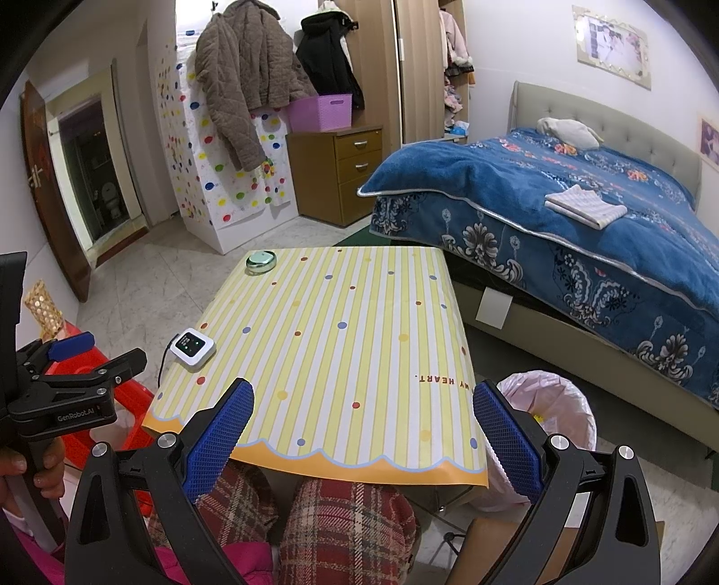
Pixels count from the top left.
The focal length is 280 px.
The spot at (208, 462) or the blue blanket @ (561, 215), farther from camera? blue blanket @ (561, 215)
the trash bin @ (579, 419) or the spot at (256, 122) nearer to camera trash bin @ (579, 419)
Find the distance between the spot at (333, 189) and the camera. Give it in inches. 59.4
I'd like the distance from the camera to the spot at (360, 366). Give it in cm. 37.1
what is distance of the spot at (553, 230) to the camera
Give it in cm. 45.5
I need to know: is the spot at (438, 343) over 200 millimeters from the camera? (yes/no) yes
